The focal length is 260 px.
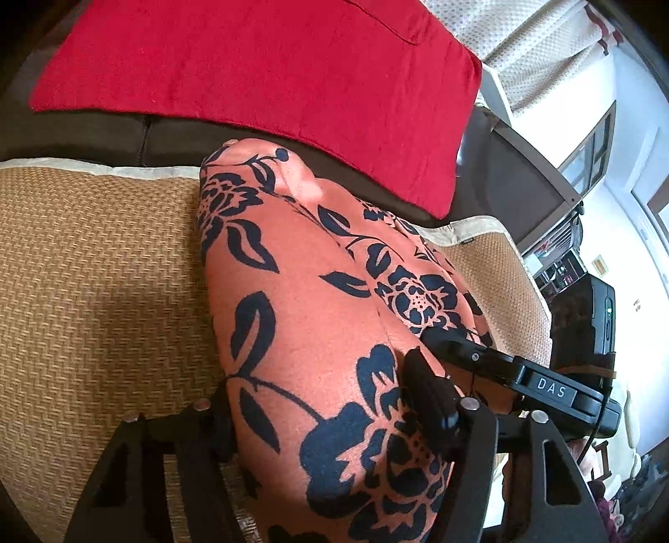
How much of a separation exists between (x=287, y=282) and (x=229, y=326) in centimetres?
2.6

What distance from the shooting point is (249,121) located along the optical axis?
1.016 feet

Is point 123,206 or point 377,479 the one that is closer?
point 377,479

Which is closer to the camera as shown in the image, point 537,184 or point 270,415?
point 270,415

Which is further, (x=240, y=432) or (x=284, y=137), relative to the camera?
(x=284, y=137)

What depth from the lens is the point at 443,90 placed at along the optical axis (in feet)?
1.361

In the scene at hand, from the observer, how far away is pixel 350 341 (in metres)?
0.086

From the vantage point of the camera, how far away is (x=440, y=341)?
0.181 metres

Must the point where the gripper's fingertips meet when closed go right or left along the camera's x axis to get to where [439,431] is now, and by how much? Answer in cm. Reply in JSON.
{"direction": "right", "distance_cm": 3.5}

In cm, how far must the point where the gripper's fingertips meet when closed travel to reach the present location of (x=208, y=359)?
9.9

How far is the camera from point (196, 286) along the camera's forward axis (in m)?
0.193

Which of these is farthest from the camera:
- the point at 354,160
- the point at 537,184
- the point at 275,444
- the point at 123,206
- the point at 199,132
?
the point at 537,184

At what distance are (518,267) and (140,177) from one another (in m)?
0.851

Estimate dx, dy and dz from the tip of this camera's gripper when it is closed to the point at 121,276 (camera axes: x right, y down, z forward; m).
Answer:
(-0.172, -0.042, 0.024)

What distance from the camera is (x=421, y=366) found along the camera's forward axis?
0.312 feet

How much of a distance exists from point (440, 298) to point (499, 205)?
827 millimetres

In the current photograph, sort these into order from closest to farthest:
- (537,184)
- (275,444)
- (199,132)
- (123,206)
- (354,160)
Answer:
(275,444) → (123,206) → (199,132) → (354,160) → (537,184)

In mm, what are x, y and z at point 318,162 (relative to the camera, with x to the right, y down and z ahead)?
(-25, -210, 403)

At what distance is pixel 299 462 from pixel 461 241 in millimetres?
688

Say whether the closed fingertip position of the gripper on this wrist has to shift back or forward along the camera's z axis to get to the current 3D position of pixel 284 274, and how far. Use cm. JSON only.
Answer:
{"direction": "back", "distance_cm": 3.7}

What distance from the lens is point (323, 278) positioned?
3.86 inches

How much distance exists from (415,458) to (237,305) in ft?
0.284

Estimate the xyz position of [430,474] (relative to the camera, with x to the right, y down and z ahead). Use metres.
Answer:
(0.037, 0.072, 0.072)

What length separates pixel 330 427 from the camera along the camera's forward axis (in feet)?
0.226

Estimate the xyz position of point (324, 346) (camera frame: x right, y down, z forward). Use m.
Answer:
(-0.003, 0.020, 0.081)

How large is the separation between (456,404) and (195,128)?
414 millimetres

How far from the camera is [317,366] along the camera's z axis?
0.077 metres
